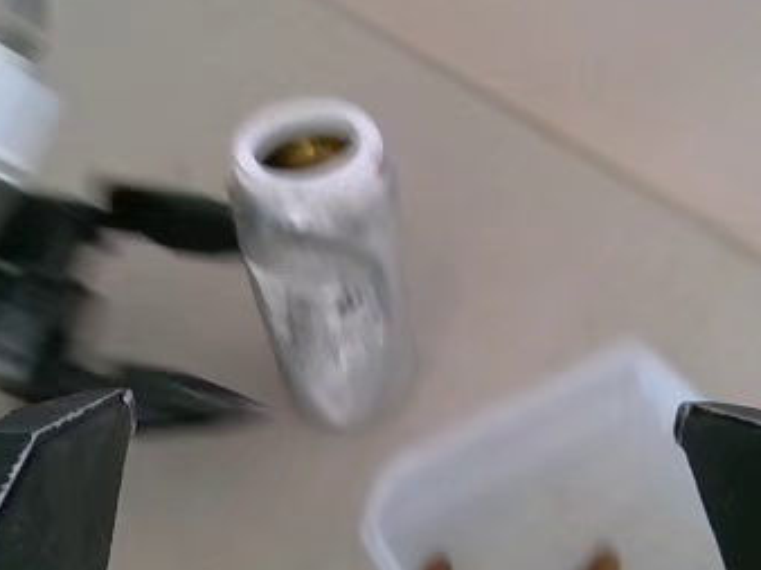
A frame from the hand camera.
In reality, the open-mouthed jar is 47 mm wide.
The real-world length of the open-mouthed jar comes to approximately 115 mm.
From the viewpoint of this photo, the box is 276 mm away.
